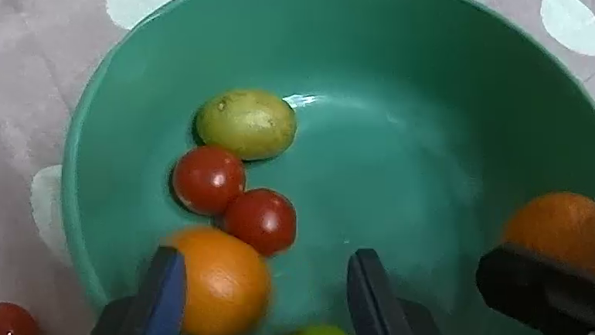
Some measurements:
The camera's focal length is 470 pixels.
Query: The yellow-green fruit at pixel column 252, row 123, length end to end? Measure in mm. No need to be exact.
Result: 45 millimeters
Query: Compute the depth of the small red fruit at pixel column 7, row 333 in camera coordinates. Measure in mm. No need to be exact.
Result: 151 millimeters
Query: How wide does the hand have to open to take the yellow-green fruit at pixel column 252, row 123? Measure in mm. No need to be exact.
Result: 31 millimeters
Query: I want to know how far the yellow-green fruit at pixel column 252, row 123 is from the camera. Measure in mm. No need to be exact.
Result: 215 millimeters
